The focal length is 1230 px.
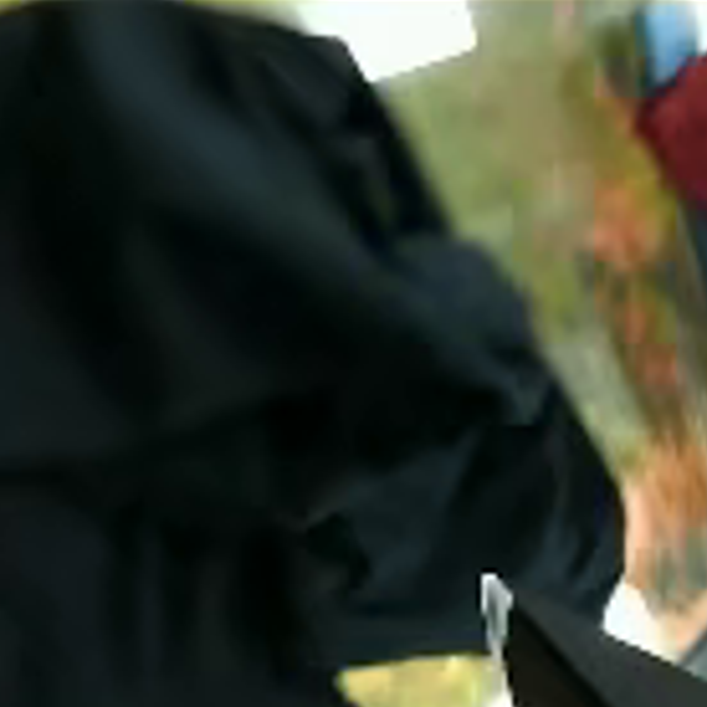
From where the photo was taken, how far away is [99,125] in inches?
16.59

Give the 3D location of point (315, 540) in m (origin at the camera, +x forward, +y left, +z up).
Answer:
(0.469, 0.014, -0.072)

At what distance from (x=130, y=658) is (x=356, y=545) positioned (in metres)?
0.106

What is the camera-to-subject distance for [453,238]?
57.2 cm

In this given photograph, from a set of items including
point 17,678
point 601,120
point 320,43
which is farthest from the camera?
point 601,120

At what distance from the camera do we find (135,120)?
1.390 ft

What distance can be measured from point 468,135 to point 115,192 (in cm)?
25.1

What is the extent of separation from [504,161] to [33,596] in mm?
363

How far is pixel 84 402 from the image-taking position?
1.351ft

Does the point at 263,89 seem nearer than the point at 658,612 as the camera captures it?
Yes

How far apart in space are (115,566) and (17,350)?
0.081m

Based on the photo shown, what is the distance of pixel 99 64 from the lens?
0.423 m

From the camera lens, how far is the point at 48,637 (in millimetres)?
386

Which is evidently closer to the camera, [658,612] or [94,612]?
[94,612]

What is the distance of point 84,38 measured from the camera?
1.386 ft

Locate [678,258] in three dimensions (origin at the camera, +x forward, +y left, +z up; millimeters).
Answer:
(773, -195, 56)

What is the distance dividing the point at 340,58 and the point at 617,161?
251 millimetres

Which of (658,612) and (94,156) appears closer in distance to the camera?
(94,156)

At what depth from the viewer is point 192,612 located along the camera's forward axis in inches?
17.03

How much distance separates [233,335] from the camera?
17.45 inches

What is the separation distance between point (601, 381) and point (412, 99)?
0.200 meters

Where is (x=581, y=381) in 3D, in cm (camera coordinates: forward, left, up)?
(68.0, -12.2, -1.6)

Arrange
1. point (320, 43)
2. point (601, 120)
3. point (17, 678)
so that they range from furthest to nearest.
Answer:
point (601, 120) > point (320, 43) > point (17, 678)
